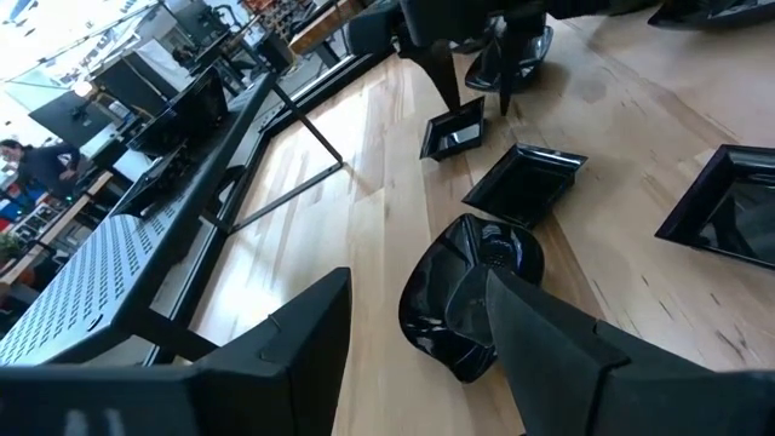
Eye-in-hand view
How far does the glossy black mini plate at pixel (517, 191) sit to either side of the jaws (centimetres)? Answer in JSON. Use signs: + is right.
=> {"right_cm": 7.8}
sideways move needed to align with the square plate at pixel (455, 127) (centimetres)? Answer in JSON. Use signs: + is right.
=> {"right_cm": 5.1}
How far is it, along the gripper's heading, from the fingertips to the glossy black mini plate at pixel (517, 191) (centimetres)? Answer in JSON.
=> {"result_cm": 16.9}
